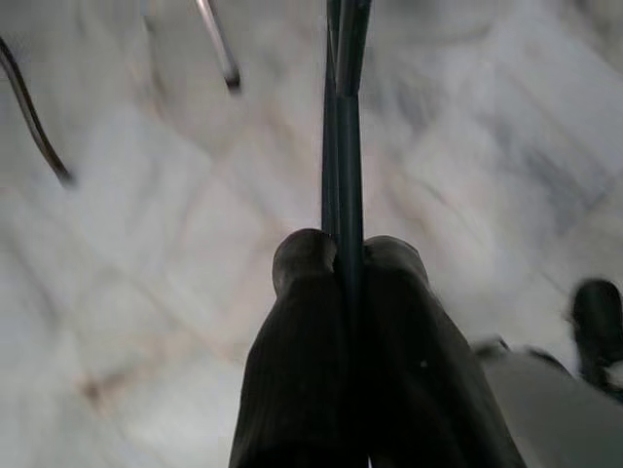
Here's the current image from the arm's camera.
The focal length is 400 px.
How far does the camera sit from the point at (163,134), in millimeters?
786 mm.
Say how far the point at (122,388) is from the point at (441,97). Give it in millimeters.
796 mm.
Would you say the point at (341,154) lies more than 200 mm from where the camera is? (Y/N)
N.
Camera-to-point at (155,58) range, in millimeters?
815 mm.
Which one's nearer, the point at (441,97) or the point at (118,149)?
The point at (441,97).
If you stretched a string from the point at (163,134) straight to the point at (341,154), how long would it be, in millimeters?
787 mm.
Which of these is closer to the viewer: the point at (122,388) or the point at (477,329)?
The point at (477,329).
